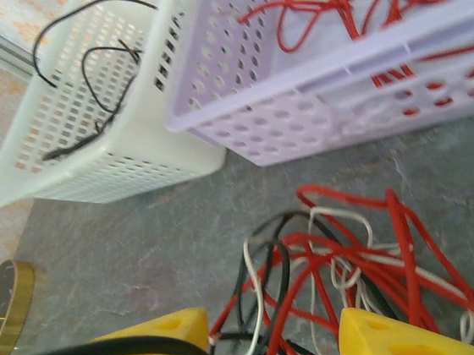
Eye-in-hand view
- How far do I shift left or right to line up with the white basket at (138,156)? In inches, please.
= left 3.6
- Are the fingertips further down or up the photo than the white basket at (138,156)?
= down
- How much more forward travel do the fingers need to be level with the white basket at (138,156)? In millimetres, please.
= 141
